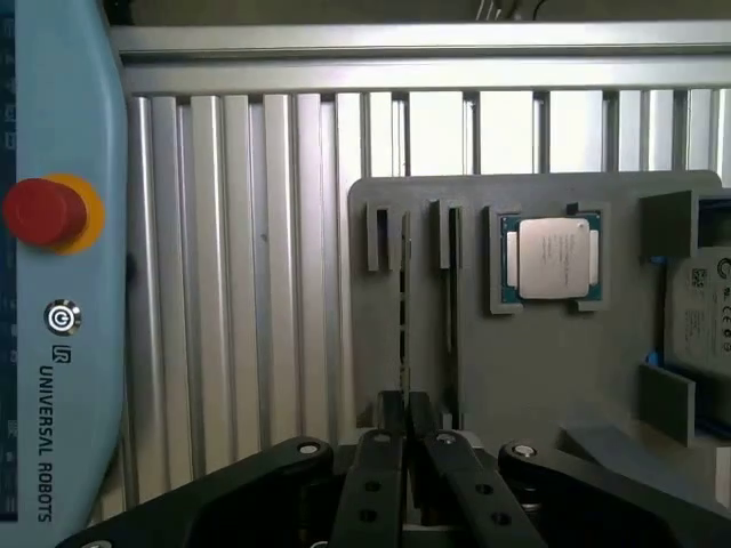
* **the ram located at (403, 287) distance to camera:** 24.7 centimetres.
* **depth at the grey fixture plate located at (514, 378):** 25.1 centimetres.
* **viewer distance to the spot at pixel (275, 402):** 25.9 centimetres.
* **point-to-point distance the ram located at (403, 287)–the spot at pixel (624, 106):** 16.2 centimetres.
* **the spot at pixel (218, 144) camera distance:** 25.3 centimetres.
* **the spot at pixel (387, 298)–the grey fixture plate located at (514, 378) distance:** 8.4 centimetres.
